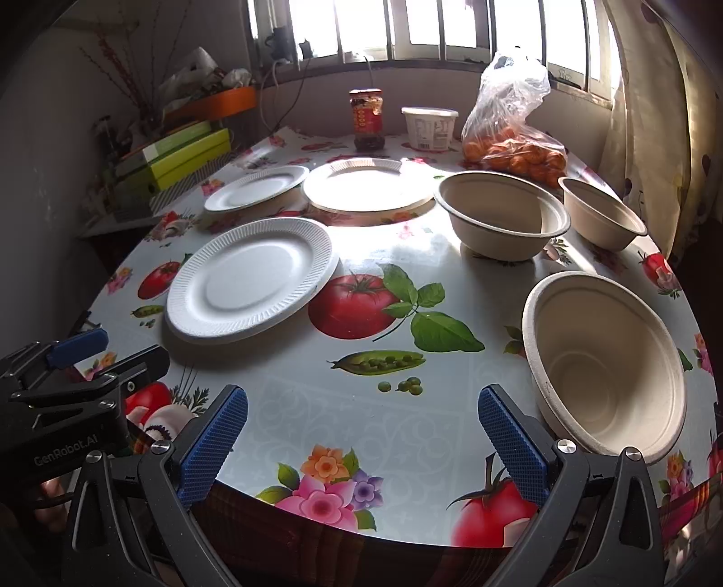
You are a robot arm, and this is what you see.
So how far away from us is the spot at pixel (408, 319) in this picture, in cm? It's 19.3 cm away.
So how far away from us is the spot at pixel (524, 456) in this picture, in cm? It's 6.6 cm away.
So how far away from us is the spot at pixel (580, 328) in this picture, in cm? It's 15.0 cm away.
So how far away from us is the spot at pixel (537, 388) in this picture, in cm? It's 10.2 cm away.
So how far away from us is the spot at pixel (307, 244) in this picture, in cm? It's 26.3 cm away.
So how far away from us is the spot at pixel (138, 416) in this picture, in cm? It's 14.3 cm away.
